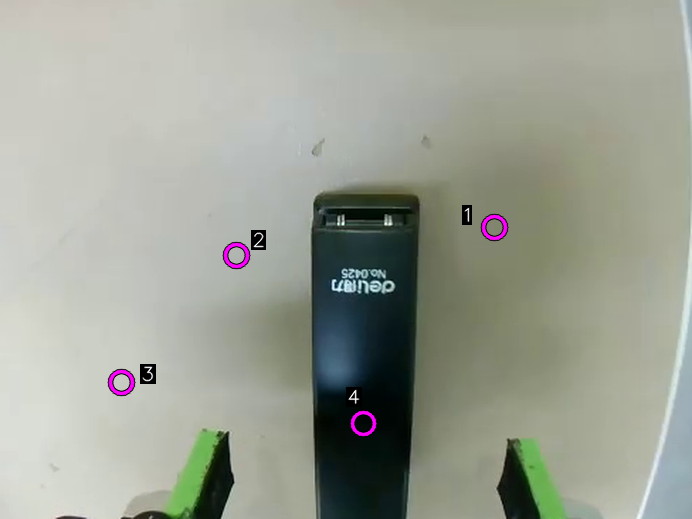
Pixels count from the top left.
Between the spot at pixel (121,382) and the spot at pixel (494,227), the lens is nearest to the spot at pixel (494,227).
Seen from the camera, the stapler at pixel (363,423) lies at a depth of 15.2 cm.
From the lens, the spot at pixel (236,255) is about 17.7 cm away.
